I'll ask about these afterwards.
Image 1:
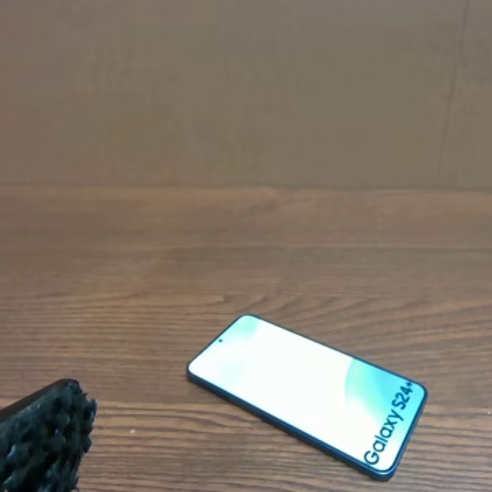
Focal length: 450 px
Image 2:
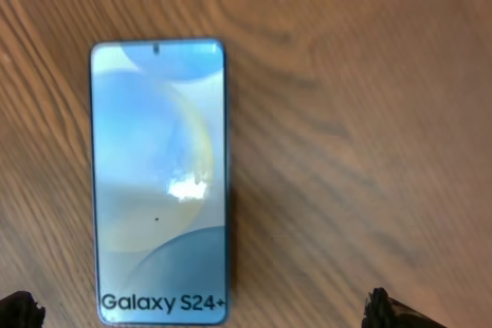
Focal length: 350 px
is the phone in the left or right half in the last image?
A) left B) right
A)
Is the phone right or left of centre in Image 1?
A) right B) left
A)
